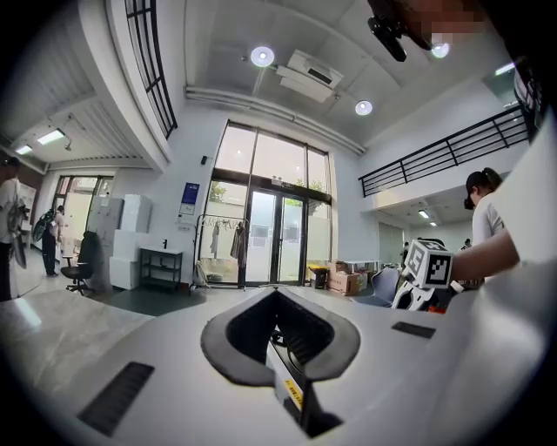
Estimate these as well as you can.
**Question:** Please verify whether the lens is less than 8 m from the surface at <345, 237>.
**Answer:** yes

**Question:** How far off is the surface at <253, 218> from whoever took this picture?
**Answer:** 2.99 m

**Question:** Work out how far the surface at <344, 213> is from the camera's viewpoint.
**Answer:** 3.55 m

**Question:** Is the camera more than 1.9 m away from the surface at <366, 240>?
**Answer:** yes

